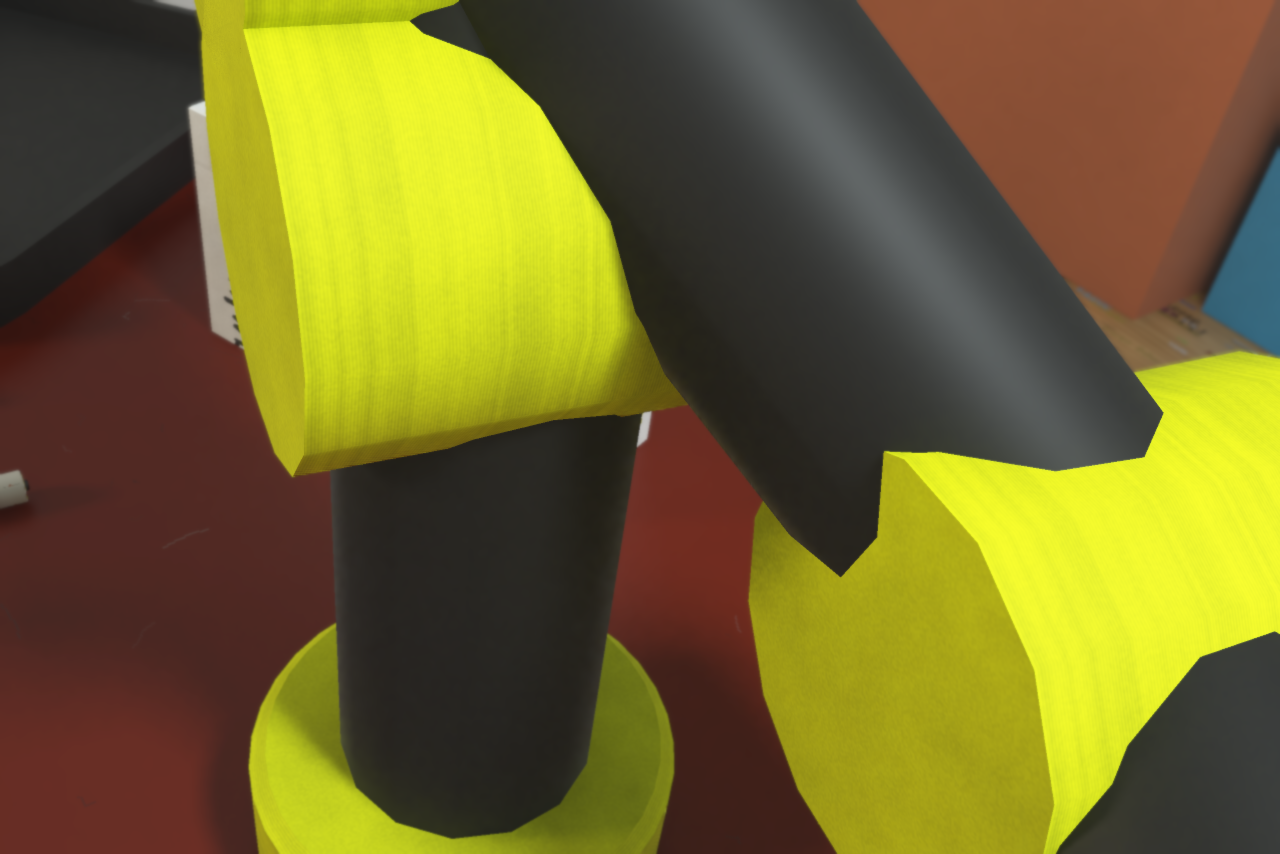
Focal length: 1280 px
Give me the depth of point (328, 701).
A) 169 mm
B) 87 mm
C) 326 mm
C)
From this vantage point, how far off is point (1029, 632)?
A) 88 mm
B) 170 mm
B)
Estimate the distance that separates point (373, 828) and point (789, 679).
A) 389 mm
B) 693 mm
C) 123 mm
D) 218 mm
C)
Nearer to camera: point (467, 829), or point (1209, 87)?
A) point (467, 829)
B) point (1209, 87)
A)
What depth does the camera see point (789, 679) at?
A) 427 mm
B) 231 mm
B)
